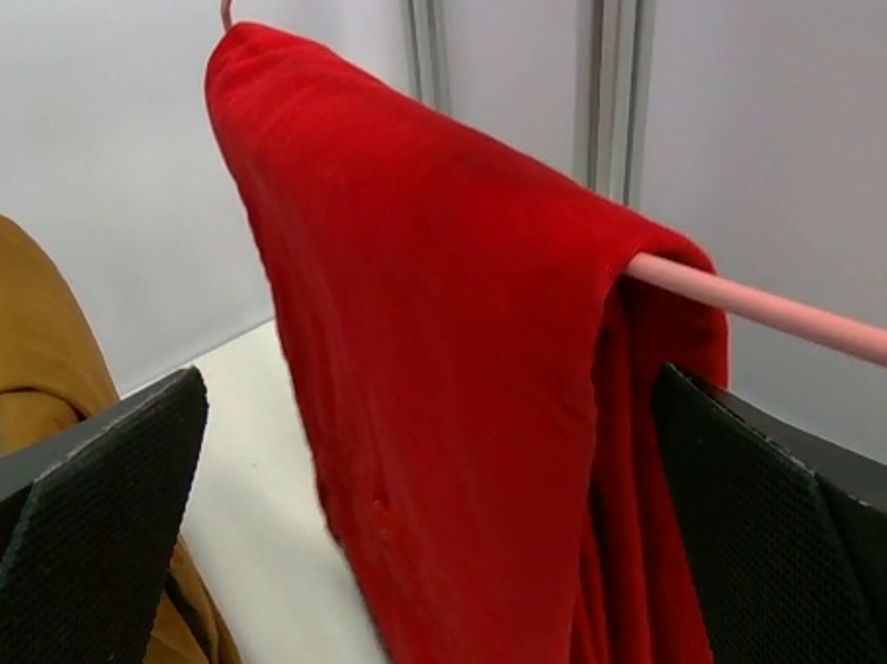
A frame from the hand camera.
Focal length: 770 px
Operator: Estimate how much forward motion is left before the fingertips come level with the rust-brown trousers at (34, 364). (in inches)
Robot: 3.6 inches
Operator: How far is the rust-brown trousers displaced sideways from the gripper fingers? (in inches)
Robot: 6.2 inches left
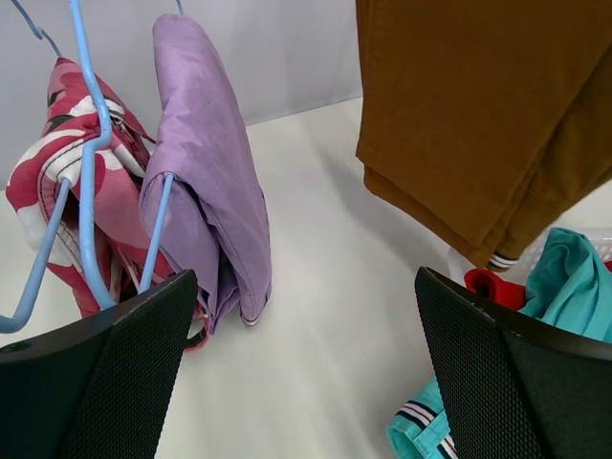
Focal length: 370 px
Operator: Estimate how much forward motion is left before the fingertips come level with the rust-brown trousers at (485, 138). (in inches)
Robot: 6.8 inches
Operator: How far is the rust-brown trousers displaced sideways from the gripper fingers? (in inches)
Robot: 5.8 inches right
